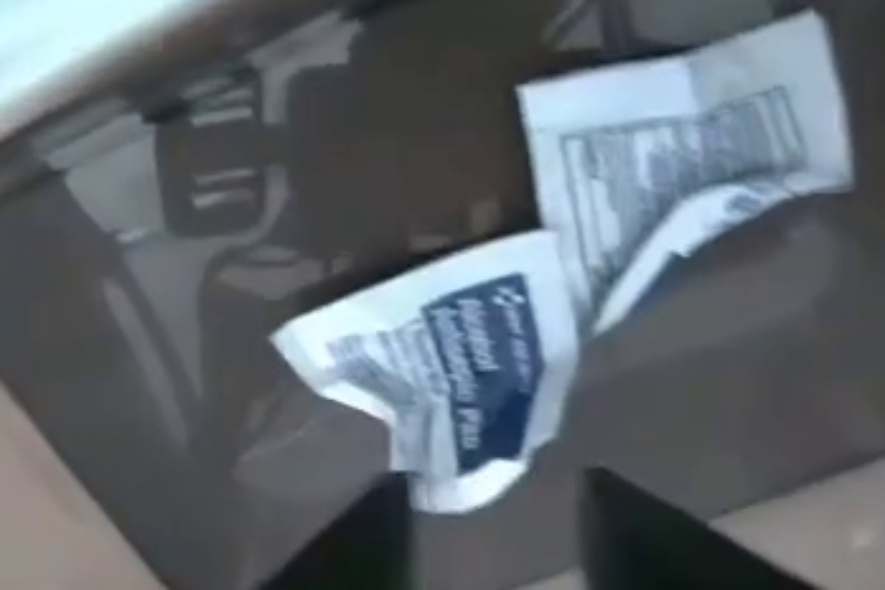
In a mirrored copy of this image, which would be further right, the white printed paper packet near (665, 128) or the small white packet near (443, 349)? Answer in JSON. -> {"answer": "the small white packet"}
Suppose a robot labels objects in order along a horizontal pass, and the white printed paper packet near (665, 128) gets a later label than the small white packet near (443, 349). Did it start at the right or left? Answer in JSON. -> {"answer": "left"}
